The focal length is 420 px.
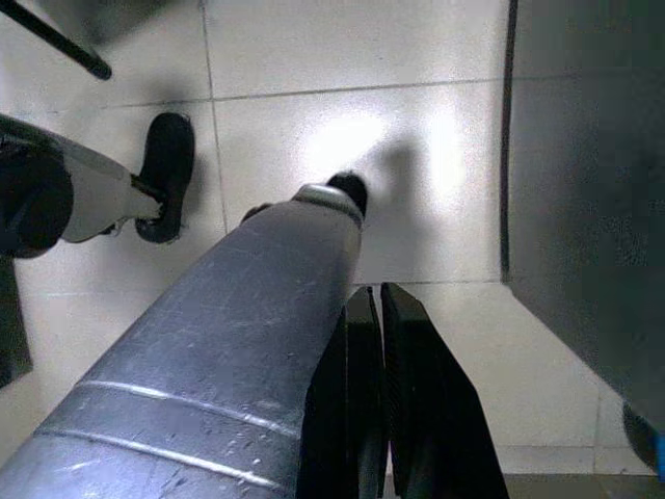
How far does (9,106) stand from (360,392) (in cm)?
77.1

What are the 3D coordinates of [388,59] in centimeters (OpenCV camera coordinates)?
(7.7, -25.2, 57.1)

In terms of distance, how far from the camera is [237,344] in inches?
4.41

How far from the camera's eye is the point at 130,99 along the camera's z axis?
0.610 m

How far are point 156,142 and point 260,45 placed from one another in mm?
202

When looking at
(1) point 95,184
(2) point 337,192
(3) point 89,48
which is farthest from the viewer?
(3) point 89,48

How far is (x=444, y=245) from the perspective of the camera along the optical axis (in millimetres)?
615

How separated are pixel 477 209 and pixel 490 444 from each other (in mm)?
572

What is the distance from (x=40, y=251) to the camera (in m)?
0.312

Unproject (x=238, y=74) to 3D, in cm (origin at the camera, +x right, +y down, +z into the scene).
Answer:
(-13.3, -24.0, 59.1)

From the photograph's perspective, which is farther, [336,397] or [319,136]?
[319,136]

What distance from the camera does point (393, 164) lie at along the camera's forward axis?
59.8cm

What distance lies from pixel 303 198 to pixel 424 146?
14.01 inches

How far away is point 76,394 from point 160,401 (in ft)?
0.077

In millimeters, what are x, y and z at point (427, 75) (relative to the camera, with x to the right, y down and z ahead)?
(131, -230, 571)

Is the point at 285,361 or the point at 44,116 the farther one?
the point at 44,116

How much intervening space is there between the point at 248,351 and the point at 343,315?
32 mm

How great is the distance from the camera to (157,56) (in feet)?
1.951

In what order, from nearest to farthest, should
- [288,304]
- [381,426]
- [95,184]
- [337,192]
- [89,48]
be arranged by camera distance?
[381,426]
[288,304]
[337,192]
[95,184]
[89,48]

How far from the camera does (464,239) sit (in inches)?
24.03

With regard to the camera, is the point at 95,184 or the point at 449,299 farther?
the point at 449,299

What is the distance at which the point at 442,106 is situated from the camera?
0.578 meters

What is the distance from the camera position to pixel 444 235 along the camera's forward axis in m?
0.612
